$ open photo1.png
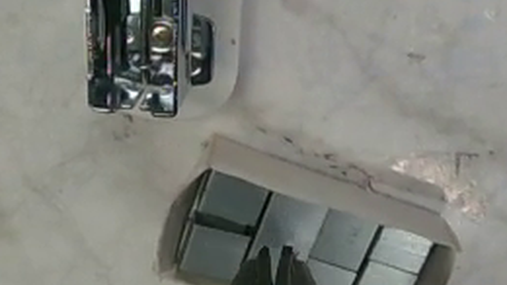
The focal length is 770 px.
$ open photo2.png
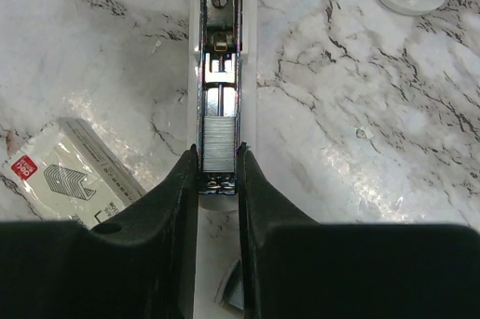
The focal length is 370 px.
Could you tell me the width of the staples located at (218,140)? Just about 1.2cm.
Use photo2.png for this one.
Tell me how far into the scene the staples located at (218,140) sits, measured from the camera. 13.8cm.
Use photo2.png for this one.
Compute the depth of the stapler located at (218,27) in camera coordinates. The camera is 13.5cm from the stapler located at (218,27).
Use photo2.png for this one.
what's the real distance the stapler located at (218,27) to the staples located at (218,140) ~4.2cm
